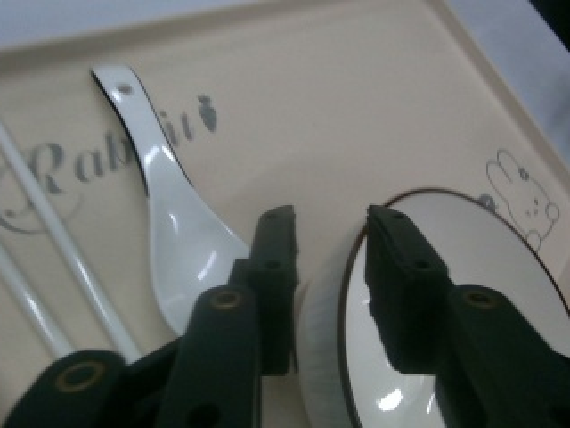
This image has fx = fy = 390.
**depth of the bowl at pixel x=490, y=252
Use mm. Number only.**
160

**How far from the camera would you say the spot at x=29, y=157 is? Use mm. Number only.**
147

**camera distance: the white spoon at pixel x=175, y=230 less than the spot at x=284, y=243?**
Nope

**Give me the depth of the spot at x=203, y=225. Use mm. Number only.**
161

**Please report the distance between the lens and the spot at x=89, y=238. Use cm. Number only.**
14.6

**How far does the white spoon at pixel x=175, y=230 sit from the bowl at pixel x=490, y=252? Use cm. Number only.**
13.1

